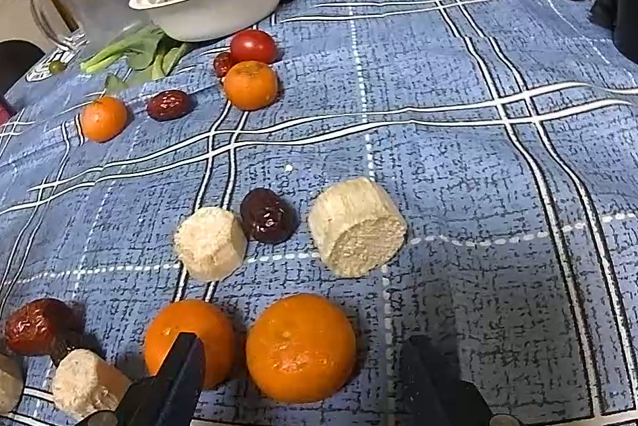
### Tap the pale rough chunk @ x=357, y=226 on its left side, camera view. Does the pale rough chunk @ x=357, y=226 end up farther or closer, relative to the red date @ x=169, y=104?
farther

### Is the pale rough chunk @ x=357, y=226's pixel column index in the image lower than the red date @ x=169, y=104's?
no

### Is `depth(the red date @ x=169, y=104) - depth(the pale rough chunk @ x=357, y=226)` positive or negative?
positive

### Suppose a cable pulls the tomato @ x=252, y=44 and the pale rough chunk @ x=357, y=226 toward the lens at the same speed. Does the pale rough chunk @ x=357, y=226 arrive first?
yes

